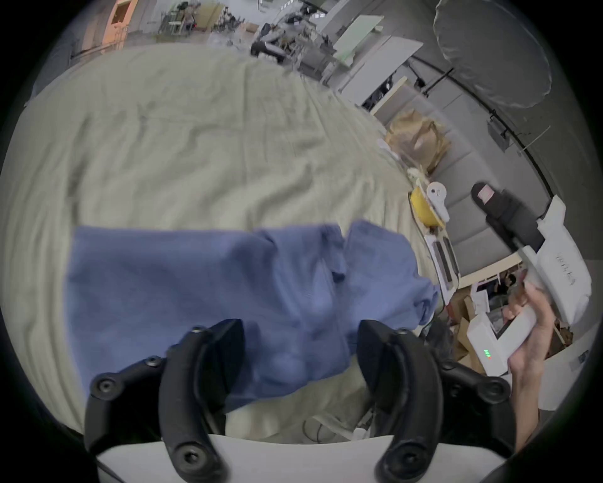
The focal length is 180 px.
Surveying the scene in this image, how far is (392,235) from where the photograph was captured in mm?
242

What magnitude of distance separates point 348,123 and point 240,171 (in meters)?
0.520

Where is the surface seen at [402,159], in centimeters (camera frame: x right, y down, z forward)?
(43.6, -35.9, 64.1)

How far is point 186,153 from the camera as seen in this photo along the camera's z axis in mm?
165

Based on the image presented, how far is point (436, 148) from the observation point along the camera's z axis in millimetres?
573

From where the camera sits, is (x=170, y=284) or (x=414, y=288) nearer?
(x=170, y=284)

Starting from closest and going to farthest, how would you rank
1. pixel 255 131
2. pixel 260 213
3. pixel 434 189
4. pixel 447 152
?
1. pixel 260 213
2. pixel 255 131
3. pixel 434 189
4. pixel 447 152

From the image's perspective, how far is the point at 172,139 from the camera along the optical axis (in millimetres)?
160

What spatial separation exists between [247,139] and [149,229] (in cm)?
18.4

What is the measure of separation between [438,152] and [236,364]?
0.955 meters

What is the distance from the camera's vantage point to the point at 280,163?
0.239m

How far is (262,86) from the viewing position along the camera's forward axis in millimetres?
345

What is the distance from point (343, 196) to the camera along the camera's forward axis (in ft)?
0.948

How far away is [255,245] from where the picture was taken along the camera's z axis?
0.133m

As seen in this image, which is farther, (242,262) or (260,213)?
(260,213)

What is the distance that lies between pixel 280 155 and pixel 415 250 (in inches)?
13.97

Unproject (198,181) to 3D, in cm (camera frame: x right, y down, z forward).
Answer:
(-10.9, -6.4, 16.2)

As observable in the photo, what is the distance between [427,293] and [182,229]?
289 millimetres

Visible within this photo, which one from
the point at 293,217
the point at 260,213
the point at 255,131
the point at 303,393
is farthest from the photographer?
the point at 255,131

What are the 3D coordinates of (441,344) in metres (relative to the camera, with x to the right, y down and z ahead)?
(0.288, 0.210, 0.254)

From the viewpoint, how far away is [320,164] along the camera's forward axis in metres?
0.296

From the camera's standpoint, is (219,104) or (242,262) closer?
(242,262)
